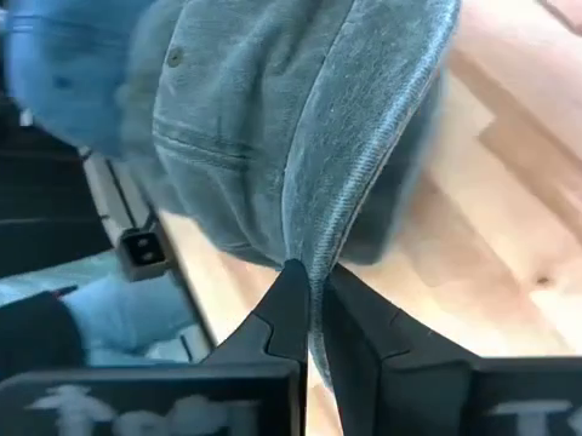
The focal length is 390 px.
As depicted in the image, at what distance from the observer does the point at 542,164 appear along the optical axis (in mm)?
186

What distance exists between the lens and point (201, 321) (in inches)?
16.12

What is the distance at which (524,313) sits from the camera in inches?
7.74

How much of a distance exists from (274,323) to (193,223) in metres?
0.35

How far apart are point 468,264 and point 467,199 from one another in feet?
0.12

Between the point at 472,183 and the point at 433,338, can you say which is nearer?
the point at 433,338

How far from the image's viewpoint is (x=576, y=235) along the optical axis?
179 millimetres

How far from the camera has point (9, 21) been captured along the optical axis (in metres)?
0.28

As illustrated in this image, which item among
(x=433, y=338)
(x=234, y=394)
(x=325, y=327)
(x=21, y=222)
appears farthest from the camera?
(x=21, y=222)

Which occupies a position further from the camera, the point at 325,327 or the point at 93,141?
the point at 93,141

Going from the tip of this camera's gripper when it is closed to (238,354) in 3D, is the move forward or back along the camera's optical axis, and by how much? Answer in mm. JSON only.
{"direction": "back", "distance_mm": 48}

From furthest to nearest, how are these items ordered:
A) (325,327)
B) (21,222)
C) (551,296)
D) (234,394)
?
(21,222) → (551,296) → (325,327) → (234,394)

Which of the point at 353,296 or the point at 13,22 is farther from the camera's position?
the point at 13,22

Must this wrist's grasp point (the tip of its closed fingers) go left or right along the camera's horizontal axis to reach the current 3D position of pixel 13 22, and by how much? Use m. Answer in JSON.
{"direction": "left", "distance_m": 0.203}

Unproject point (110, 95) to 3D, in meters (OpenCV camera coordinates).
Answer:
(-0.132, -0.090, 0.284)

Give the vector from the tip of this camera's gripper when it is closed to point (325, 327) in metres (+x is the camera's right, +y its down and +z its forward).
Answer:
(0.001, 0.009, -0.011)

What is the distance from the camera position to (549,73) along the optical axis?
18.1 cm

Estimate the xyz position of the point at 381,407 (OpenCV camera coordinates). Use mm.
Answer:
(14, 30, 64)

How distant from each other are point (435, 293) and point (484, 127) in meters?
0.09

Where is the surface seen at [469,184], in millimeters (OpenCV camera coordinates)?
(94, -18, 210)

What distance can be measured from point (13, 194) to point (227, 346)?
292.9cm

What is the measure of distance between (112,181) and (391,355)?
2.81 metres

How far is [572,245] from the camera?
0.18 metres

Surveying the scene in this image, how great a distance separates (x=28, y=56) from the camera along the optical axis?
0.27 meters

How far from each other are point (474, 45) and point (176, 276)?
1.162ft

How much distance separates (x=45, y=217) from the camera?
2.46 metres

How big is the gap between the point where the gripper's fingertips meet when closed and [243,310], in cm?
26.1
